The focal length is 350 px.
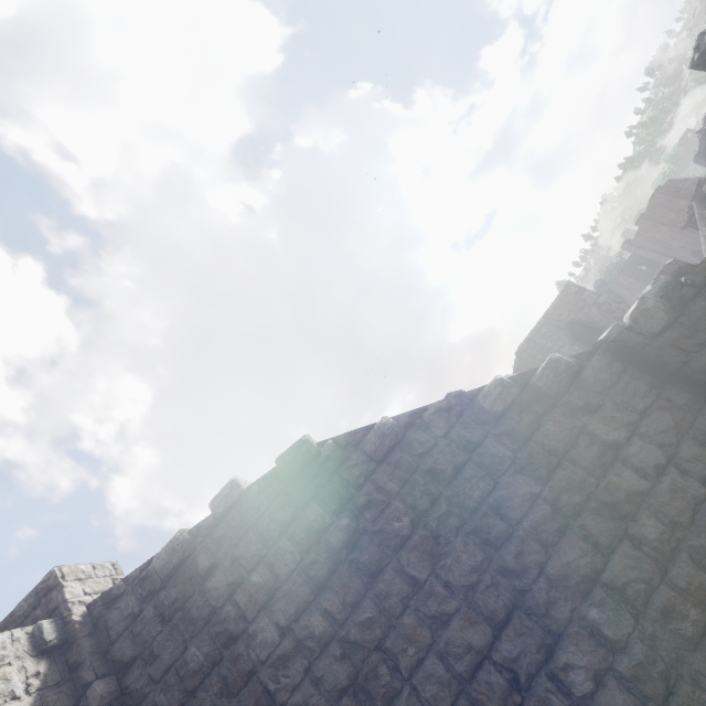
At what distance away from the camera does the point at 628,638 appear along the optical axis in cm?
388

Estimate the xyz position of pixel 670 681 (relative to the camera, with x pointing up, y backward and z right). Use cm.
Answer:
(-339, -365, 328)

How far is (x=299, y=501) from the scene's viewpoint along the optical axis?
218 inches

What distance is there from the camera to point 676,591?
396 centimetres

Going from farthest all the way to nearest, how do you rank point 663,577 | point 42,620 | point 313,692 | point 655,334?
point 42,620 > point 655,334 > point 313,692 > point 663,577

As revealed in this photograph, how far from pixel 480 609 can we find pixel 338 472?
2520mm

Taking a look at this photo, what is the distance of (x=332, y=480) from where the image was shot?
18.2ft

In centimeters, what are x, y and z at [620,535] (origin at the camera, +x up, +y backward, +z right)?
(-223, -432, 327)

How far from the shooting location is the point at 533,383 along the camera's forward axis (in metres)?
5.38

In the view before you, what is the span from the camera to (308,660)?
4.55 meters

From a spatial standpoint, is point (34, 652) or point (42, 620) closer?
point (34, 652)

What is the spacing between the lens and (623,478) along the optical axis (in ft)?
15.0

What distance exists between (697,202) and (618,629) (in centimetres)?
3162

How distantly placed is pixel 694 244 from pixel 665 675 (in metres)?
65.2

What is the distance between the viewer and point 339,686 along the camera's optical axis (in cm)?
434

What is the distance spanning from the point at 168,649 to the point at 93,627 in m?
1.48

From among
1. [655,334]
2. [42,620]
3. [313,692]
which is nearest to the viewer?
[313,692]

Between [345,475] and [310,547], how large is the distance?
111cm

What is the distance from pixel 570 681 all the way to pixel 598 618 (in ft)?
2.35

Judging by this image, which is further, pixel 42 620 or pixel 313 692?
pixel 42 620

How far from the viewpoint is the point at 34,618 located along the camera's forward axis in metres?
5.57

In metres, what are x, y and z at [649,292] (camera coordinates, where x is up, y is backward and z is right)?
(0.74, -4.33, 3.63)

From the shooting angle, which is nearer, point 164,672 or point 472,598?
point 472,598
